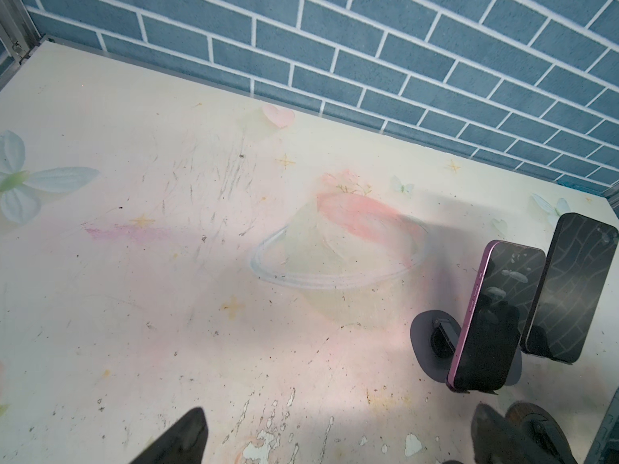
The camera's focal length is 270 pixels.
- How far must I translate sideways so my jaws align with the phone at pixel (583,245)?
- right 262 mm
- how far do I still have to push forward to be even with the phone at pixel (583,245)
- 195 mm
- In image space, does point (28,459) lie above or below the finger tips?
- below
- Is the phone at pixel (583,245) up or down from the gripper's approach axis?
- down
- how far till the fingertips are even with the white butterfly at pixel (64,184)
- 244 mm
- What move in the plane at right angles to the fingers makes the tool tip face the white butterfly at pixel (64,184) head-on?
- left 297 mm and up 28 mm
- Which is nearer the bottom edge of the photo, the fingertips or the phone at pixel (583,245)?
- the fingertips
